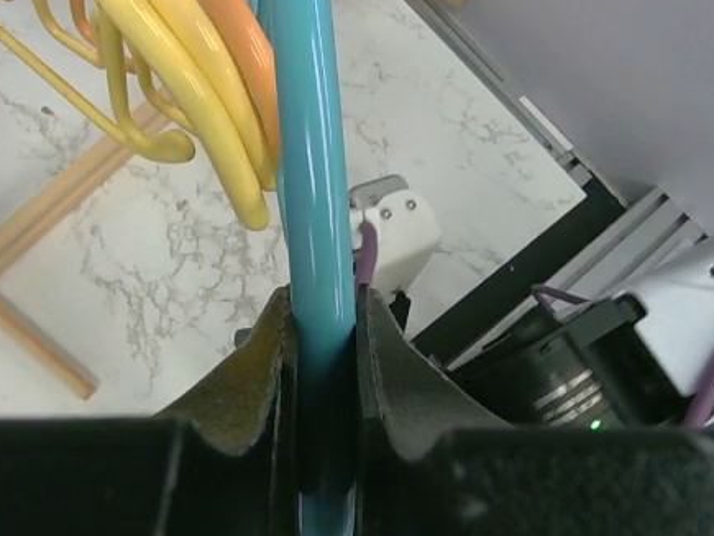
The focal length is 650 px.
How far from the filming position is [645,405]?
0.264 meters

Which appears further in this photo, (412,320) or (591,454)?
(412,320)

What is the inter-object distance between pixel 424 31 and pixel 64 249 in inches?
17.94

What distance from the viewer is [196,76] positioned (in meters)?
0.126

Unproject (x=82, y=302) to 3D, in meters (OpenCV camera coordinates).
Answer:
(-0.237, 0.030, 0.550)

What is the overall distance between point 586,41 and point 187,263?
1.527ft

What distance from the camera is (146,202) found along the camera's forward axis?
59.2 centimetres

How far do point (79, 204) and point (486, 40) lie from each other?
48.8cm

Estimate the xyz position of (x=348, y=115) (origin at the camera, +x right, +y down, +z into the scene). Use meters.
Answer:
(-0.009, -0.161, 0.668)

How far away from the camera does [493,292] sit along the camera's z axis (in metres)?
0.635

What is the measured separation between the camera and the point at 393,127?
2.210ft

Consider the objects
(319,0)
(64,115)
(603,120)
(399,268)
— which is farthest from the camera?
(603,120)

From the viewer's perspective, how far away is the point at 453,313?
61.9 cm

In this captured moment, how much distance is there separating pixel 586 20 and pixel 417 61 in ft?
0.592

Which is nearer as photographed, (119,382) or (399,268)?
(399,268)

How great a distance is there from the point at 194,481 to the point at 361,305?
88mm

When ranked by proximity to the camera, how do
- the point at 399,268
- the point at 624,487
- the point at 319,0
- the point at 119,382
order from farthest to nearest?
the point at 119,382
the point at 399,268
the point at 319,0
the point at 624,487

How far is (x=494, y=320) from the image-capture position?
62.6cm

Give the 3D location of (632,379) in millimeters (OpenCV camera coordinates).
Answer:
(111, 45, 265)

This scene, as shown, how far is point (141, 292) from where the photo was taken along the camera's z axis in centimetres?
56.3

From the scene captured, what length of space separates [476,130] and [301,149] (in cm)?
61.4

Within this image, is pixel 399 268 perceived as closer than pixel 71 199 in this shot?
Yes

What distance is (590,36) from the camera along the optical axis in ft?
2.150
